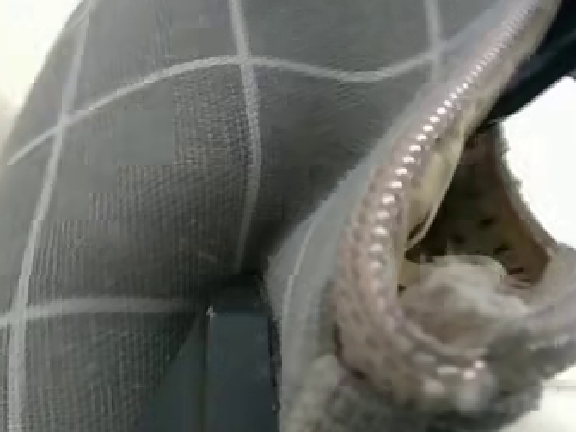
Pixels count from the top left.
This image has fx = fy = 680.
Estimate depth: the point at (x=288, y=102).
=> Roughly 9.9 cm from the viewpoint.
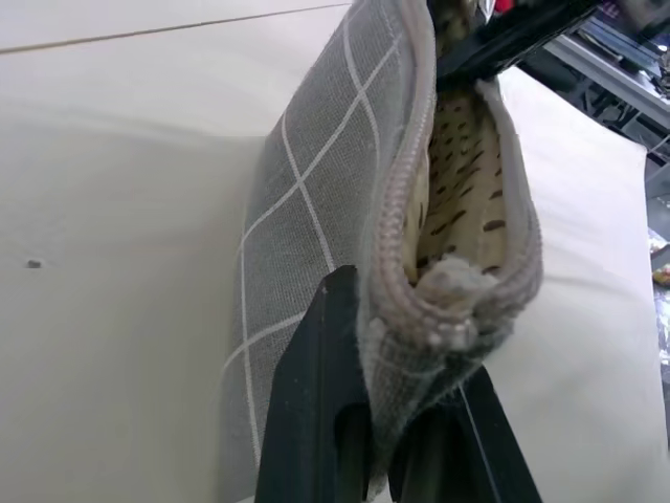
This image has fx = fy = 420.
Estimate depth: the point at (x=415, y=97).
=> Roughly 8.3 cm from the viewpoint.
